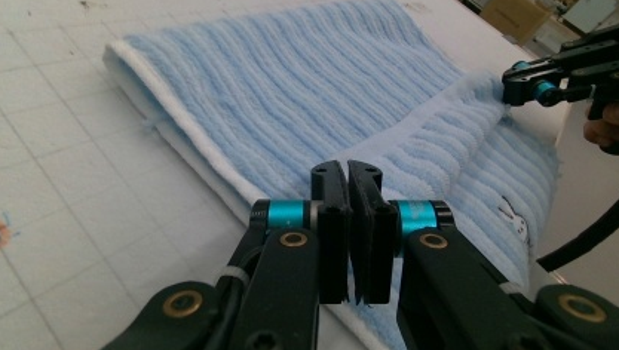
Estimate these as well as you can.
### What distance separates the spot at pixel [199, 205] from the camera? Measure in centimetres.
About 12.9 cm.

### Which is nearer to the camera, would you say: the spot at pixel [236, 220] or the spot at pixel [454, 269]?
The spot at pixel [454, 269].

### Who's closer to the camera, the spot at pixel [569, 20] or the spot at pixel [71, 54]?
The spot at pixel [71, 54].

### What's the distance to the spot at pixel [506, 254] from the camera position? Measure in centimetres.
About 16.4 cm.

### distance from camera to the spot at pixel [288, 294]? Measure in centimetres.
About 5.6 cm.

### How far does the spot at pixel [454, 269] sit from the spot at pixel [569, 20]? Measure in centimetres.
About 486.9 cm.

